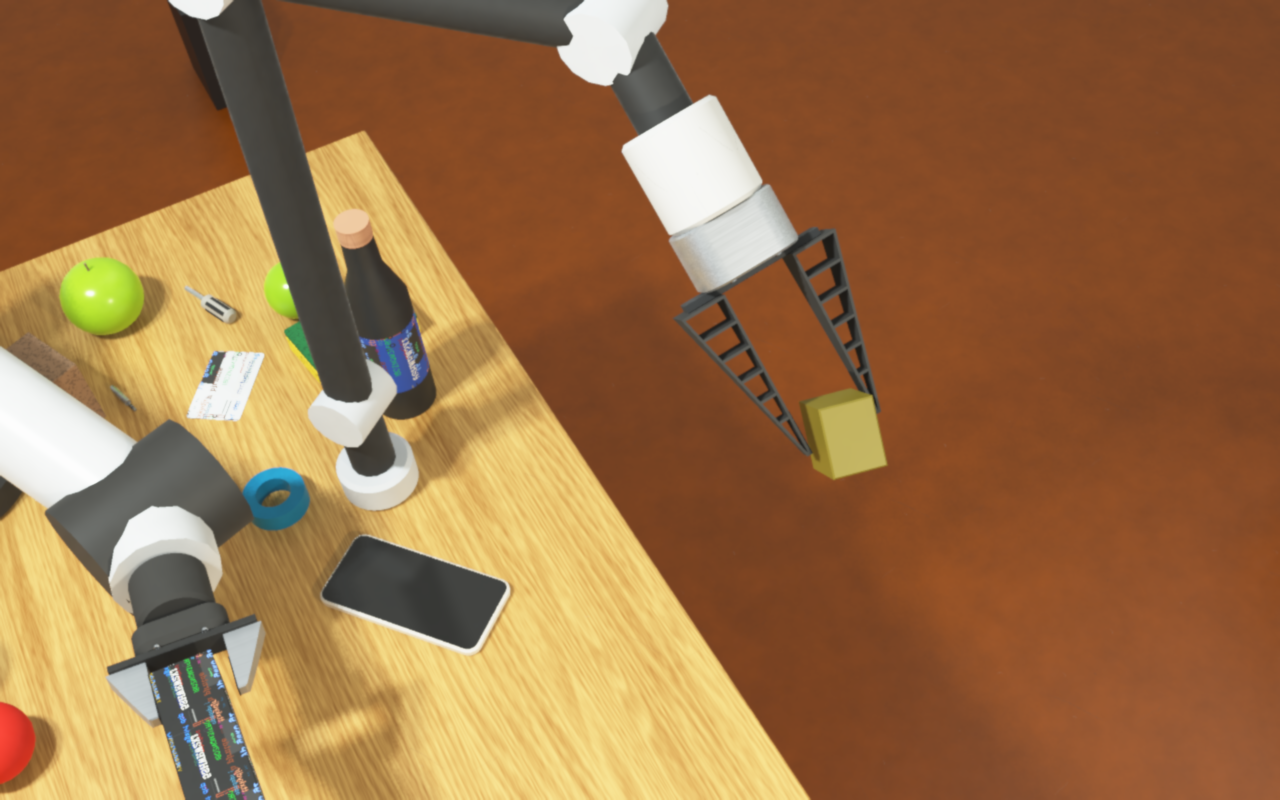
pixel (251, 323) depth (from camera) = 1.41 m
real distance the card seen at (225, 385) to the screwdriver seen at (215, 307) = 0.10 m
the block seen at (843, 433) z-depth = 0.91 m
spatial distance the phone seen at (416, 594) to pixel (200, 379) = 0.36 m
additional distance the screwdriver seen at (215, 307) beyond the phone seen at (416, 594) = 0.22 m
the card seen at (225, 385) depth (from camera) = 1.36 m
nearer of pixel (1164, 277) and pixel (200, 379) = pixel (200, 379)
